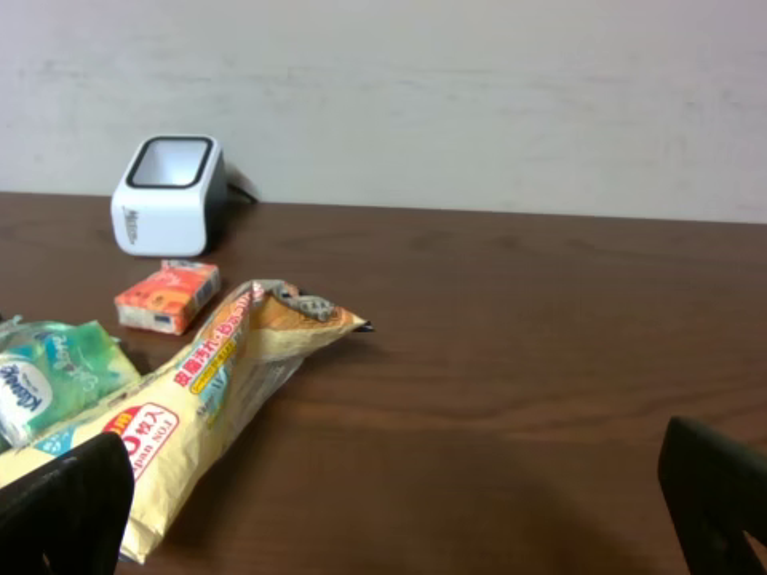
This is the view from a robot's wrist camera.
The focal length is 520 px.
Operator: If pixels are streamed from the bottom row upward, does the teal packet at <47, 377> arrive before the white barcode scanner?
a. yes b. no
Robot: a. yes
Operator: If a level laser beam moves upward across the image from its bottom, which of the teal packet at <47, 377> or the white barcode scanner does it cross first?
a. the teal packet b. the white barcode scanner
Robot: a. the teal packet
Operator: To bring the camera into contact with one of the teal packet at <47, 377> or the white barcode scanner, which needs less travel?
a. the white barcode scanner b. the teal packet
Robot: b. the teal packet
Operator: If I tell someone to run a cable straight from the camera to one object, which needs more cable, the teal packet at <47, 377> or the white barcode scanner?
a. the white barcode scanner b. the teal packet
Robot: a. the white barcode scanner
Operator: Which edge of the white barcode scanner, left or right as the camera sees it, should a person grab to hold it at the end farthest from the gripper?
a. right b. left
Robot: b. left
